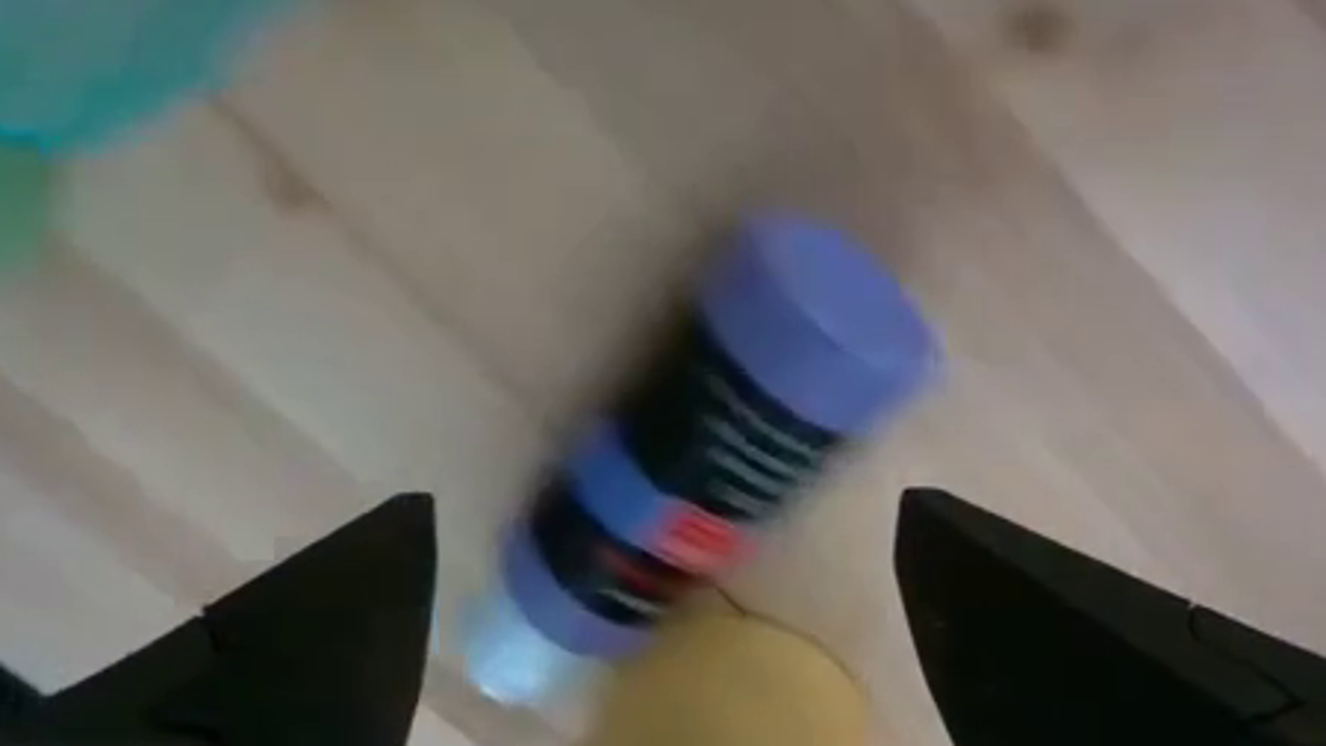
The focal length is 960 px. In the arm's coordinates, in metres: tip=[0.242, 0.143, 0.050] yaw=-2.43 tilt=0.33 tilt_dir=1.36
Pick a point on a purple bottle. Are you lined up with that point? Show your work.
Purple bottle: pixel (711, 470)
Where the gripper would land: (729, 407)
Gap right in the picture: about -0.001 m
Gap up in the picture: about -0.011 m
Picture right, in the arm's axes = (cos(yaw), sin(yaw)) = (cos(-2.43), sin(-2.43)) = (-0.757, -0.653)
Picture up, in the arm's axes = (-sin(yaw), cos(yaw)) = (0.653, -0.757)
Move = gap right * picture right + gap up * picture up = -0.001 * (-0.757, -0.653) + (-0.011) * (0.653, -0.757) = (-0.006, 0.009) m
New position = tip + move = (0.242, 0.143) + (-0.006, 0.009) = (0.236, 0.152) m
Distance to move = sqrt((-0.006)^2 + 0.009^2) = 0.011 m
Lined up (within 0.02 m)? 0.011 < 0.02, so yes
